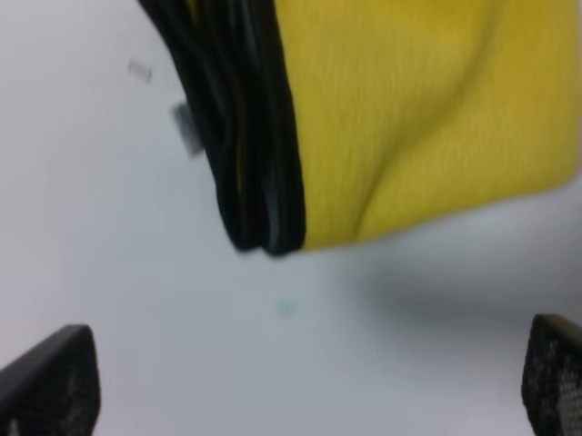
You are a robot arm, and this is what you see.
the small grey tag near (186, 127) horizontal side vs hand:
Left.
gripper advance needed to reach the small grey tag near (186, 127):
14 centimeters.
